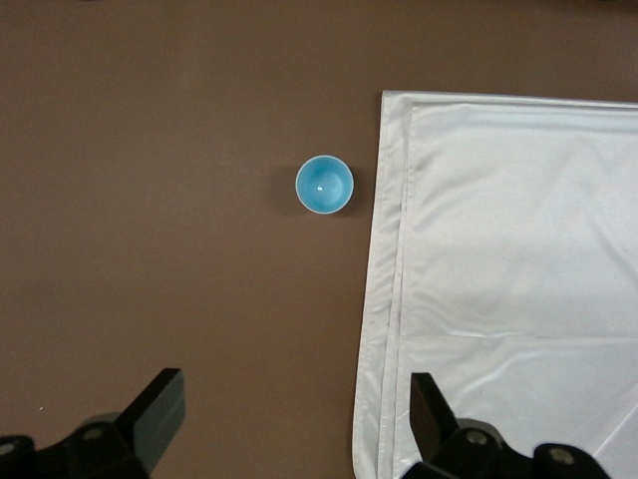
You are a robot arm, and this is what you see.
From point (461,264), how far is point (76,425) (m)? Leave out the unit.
0.675
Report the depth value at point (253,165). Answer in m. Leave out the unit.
0.595
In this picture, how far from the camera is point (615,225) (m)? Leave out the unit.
0.580
